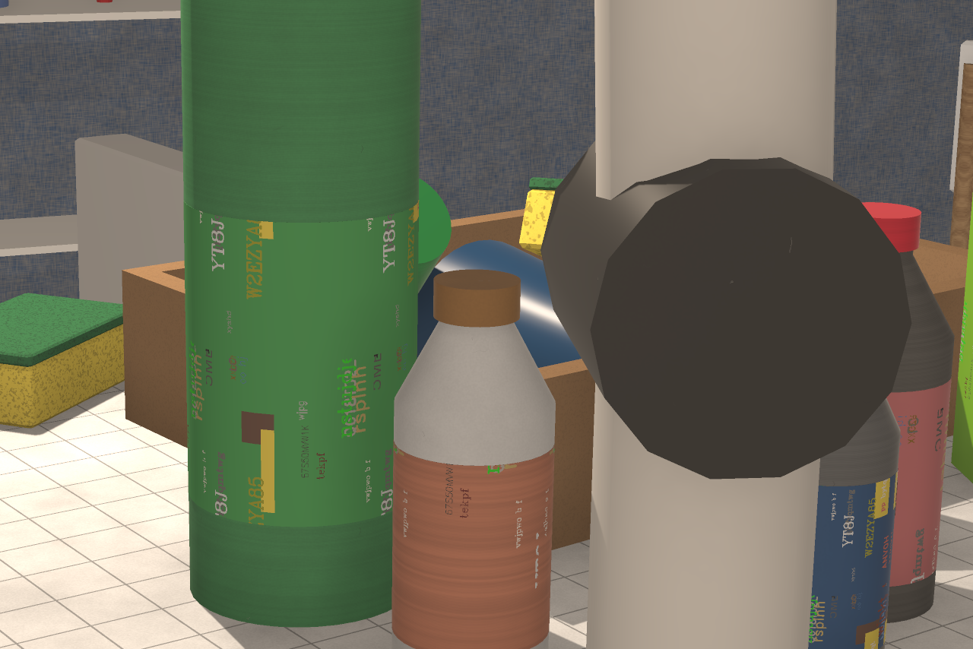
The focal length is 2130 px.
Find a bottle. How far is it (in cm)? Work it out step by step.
Pixel: (473, 477)
Opposite edges: (393, 458), (553, 460)
Span in pixels = √((553 - 393)² + (460 - 458)²) = 160 px
Physical span ≈ 5.5 cm
Depth = focal length × physical span / span in pixels = 2130 × 5.5 / 160 = 73.2 cm
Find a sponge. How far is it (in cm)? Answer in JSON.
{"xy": [56, 355], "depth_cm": 103.7}
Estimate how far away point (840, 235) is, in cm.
55.1
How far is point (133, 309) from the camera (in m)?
1.019
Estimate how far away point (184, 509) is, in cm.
91.8
